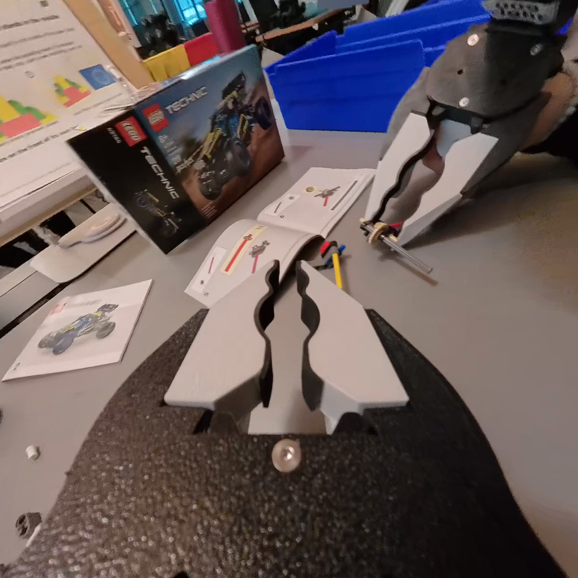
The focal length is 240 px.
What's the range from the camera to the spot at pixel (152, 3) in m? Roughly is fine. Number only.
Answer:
4.50
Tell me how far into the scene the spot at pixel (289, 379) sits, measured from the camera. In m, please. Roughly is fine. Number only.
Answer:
0.17
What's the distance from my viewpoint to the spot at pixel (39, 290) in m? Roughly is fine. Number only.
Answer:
0.34
